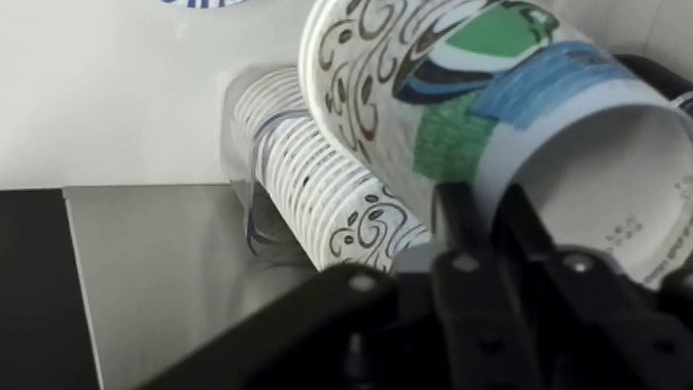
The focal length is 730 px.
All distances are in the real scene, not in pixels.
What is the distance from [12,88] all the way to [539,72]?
1.326 feet

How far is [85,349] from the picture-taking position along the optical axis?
15.12 inches

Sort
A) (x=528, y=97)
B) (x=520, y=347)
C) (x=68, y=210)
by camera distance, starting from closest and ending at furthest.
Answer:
(x=520, y=347) < (x=528, y=97) < (x=68, y=210)

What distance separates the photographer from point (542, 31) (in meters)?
0.176

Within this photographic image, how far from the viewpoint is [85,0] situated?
460 mm

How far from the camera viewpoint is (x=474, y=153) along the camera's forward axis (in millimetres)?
163

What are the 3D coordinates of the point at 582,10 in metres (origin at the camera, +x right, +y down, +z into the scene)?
(0.206, -0.162, 0.634)

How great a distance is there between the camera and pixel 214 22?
1.645 feet

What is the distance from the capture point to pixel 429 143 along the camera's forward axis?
17.6 cm

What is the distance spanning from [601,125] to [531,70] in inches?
0.84

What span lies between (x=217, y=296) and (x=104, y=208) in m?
0.116

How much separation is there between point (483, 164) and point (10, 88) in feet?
1.315

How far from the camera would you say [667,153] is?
0.173 metres

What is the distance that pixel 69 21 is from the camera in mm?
463

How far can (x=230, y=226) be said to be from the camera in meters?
0.519

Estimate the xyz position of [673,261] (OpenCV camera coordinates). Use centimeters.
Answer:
(8.0, 1.6, 18.2)

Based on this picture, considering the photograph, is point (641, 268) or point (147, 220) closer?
point (641, 268)

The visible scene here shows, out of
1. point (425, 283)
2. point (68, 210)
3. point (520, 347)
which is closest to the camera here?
point (520, 347)

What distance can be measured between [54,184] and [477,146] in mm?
421

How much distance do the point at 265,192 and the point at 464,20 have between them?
31.5 cm

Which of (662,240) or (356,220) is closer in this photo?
(662,240)

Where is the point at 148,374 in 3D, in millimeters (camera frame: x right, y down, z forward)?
(-100, 90, 377)
